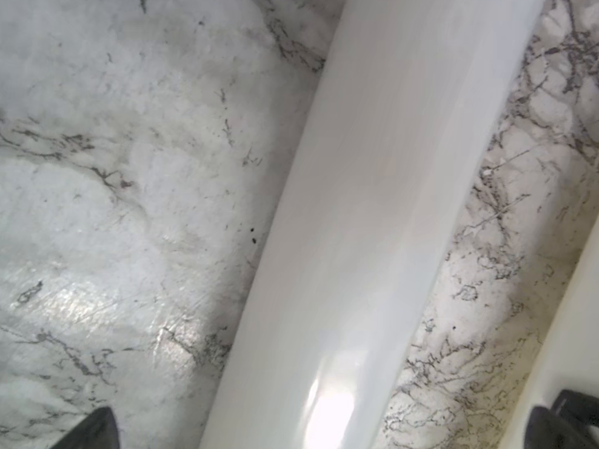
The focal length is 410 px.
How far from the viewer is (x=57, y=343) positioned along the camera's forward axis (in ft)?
0.56

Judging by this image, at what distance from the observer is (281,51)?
0.529 feet

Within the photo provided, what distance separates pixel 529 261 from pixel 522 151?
0.201 ft

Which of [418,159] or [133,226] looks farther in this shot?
[133,226]

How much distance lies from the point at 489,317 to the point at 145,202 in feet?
0.63

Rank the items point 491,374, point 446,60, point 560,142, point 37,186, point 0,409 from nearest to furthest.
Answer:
point 446,60 < point 37,186 < point 0,409 < point 560,142 < point 491,374

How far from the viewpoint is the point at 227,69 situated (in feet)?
0.52

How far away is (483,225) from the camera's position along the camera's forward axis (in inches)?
8.40

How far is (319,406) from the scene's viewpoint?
14.8cm

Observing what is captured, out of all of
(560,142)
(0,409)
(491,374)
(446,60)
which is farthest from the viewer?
(491,374)

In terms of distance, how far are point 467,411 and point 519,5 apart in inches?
8.42

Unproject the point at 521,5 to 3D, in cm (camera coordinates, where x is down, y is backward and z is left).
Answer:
(-6.6, -12.3, -7.1)

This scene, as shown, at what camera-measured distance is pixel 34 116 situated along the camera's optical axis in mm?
145

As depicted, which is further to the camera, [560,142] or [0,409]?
[560,142]

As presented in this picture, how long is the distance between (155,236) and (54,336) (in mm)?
55

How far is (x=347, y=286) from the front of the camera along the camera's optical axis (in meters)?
0.14

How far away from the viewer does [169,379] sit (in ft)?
0.62

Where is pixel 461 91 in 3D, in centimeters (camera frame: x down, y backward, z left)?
(-4.0, -12.5, -5.2)

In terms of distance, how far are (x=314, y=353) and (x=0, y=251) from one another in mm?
122

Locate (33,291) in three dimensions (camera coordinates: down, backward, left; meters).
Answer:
(0.024, -0.163, 0.103)

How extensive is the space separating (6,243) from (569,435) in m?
0.18

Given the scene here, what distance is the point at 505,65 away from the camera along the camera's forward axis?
0.13 m

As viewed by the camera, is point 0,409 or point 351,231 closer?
point 351,231
